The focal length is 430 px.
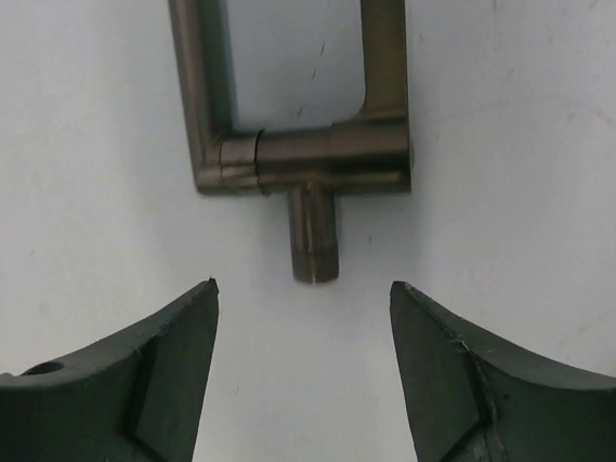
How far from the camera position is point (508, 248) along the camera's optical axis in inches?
6.99

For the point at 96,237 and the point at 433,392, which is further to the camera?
the point at 96,237

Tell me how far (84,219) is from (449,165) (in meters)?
0.182

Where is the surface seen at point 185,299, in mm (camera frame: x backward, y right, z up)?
(-124, -36, -20)

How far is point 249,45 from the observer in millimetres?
184

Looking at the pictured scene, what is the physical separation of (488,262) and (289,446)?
5.50 inches

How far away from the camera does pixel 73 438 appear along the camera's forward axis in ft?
0.199

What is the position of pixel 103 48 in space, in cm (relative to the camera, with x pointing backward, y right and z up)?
(-19.9, -9.6, 8.6)

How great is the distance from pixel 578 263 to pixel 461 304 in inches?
1.94

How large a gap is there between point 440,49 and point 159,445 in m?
0.165

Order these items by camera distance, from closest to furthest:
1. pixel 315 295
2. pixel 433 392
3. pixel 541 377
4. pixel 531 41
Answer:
pixel 541 377 → pixel 433 392 → pixel 531 41 → pixel 315 295

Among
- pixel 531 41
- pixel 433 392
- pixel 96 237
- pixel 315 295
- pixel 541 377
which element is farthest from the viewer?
pixel 96 237

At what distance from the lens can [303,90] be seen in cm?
18.3

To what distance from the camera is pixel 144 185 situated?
0.209 meters

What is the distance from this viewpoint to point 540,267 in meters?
0.176

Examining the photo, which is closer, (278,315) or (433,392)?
(433,392)

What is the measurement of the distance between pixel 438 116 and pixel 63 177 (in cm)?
18.7

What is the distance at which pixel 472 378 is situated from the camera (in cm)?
7.3

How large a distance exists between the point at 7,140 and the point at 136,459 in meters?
0.209

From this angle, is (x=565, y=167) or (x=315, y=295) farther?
(x=315, y=295)

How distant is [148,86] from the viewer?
0.198m

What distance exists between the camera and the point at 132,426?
80 mm

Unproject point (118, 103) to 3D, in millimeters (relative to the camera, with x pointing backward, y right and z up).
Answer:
(-203, -91, 61)
